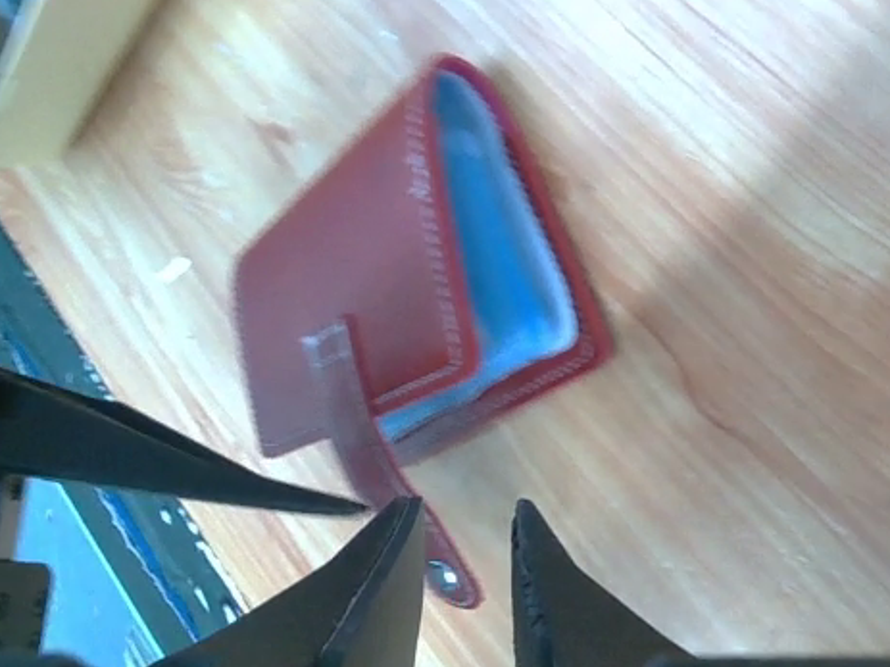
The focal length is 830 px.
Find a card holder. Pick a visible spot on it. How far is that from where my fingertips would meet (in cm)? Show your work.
Where the fingertips would meet: at (461, 518), depth ≈ 14.9 cm
Card holder: at (408, 289), depth ≈ 18.3 cm
Ahead = object depth − fingertip depth = 18.3 − 14.9 = 3.4 cm
Right of the fingertips ≈ -1.3 cm
Down from the fingertips ≈ -4.6 cm
Straight-line distance = √(ahead² + right² + down²) = √(3.4² + (-1.3)² + (-4.6)²) = 5.9 cm
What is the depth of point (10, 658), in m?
0.034
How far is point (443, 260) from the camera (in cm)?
17.3
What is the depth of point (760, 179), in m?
0.155
